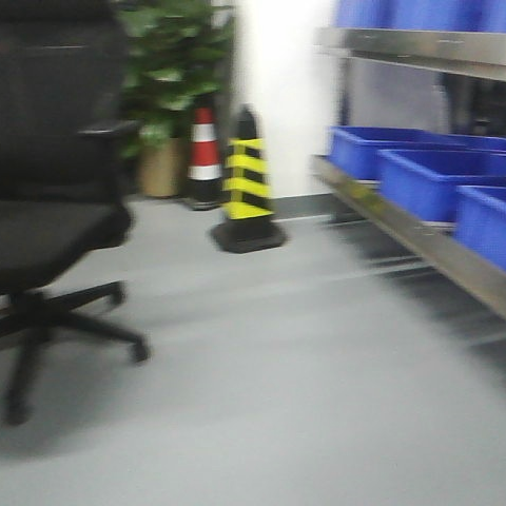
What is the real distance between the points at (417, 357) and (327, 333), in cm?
30.0
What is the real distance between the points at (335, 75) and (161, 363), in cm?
158.0
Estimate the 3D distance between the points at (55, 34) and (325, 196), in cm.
146.5
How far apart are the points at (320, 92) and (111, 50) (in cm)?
116.1
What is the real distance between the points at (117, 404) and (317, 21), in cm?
185.0
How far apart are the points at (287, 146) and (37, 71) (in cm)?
121.7
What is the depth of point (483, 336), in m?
1.637
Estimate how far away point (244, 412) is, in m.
1.395
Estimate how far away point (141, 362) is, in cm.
159.2
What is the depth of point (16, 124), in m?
1.612
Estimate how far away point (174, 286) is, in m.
2.023
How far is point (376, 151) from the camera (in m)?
1.979
